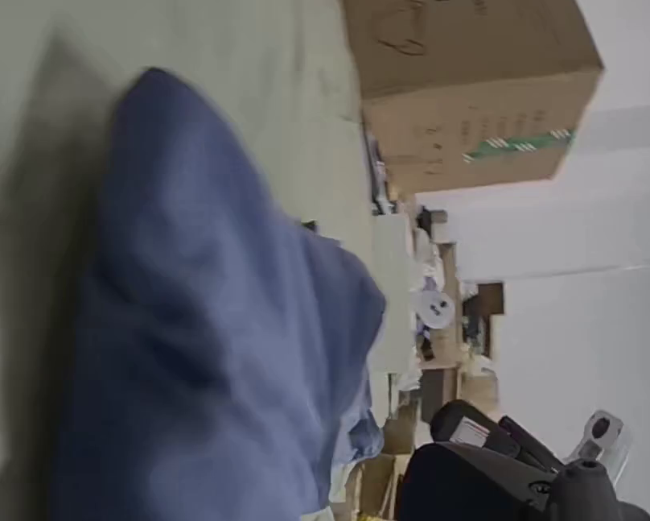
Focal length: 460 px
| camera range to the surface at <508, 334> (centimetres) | 294.6 |
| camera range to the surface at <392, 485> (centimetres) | 135.4 |
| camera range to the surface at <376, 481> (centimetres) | 135.9 |
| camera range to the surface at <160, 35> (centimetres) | 14.7 |
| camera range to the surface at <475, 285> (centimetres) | 299.2 |
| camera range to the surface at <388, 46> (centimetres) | 83.2 |
